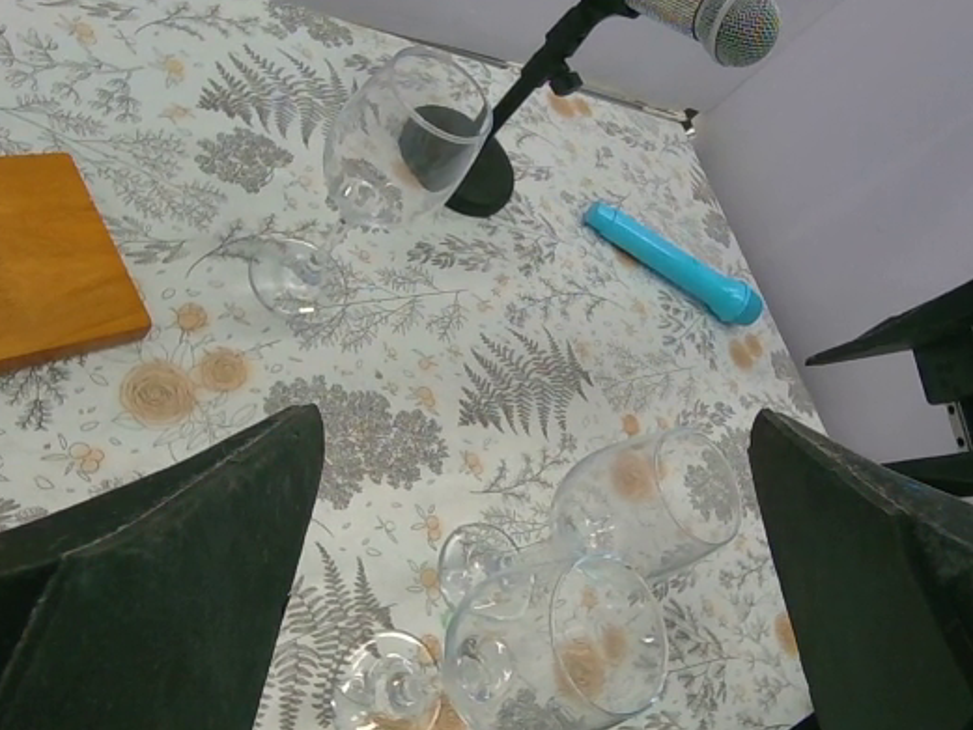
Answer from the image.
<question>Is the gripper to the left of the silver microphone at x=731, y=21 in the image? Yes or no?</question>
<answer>yes</answer>
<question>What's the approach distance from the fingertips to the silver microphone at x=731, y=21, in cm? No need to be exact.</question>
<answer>37</answer>
